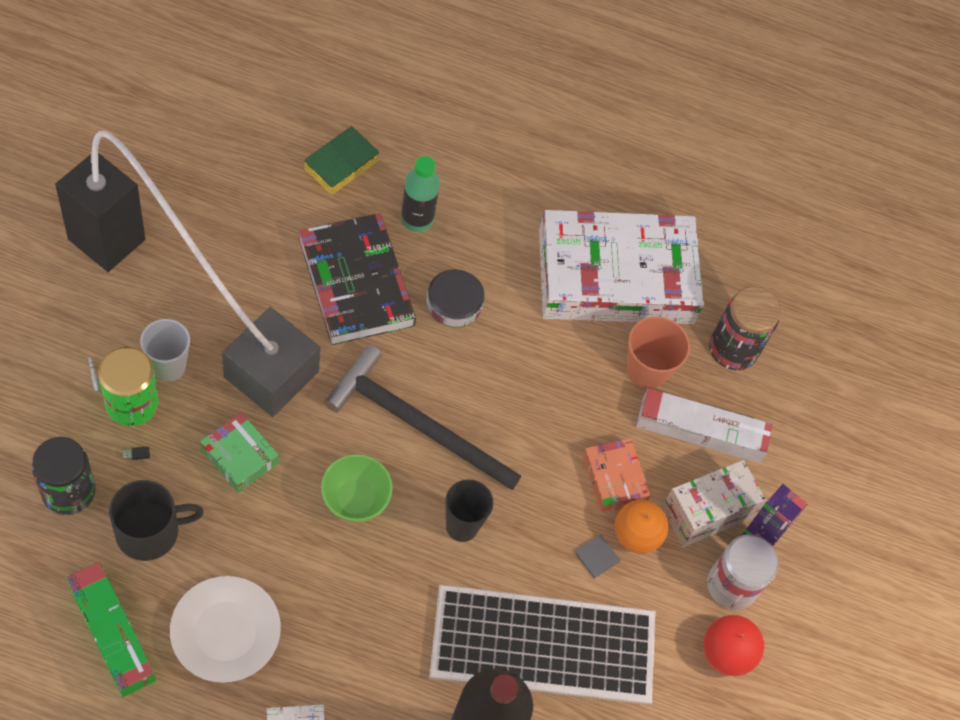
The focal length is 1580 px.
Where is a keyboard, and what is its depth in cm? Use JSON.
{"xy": [545, 643], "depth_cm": 214.0}
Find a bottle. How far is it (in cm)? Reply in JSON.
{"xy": [494, 697], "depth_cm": 180.9}
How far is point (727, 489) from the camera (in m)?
2.213
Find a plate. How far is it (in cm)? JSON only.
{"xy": [225, 629], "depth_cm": 211.2}
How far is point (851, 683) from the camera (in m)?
2.182
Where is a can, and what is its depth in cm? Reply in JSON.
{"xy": [742, 572], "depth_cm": 211.9}
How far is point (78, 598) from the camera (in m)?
2.071
